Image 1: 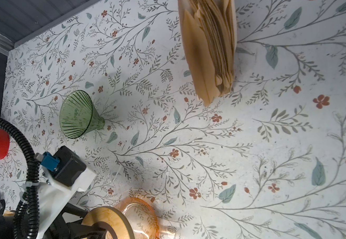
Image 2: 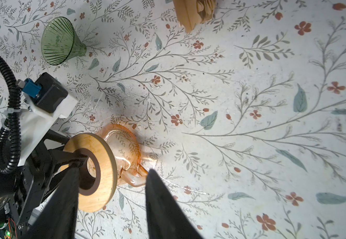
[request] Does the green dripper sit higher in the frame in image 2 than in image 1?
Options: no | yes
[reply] yes
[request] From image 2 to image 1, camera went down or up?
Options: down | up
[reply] up
